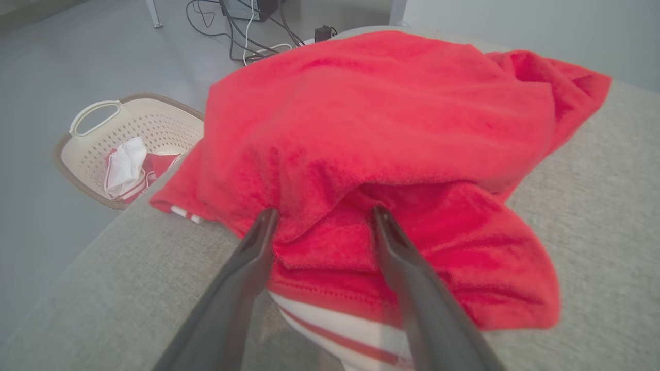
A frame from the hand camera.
Q: Find how much deeper pixel column 253, row 54 is than the cream laundry basket seen at column 77, row 154 in this image. In m, please. Number only.
A: 0.513
Q: whether pixel column 598, row 219 is farther from the viewer than pixel column 65, row 244
Yes or no?
A: No.
Q: I need to know: is pixel column 145, row 172 over 1 m from the camera? Yes or no?
A: No.
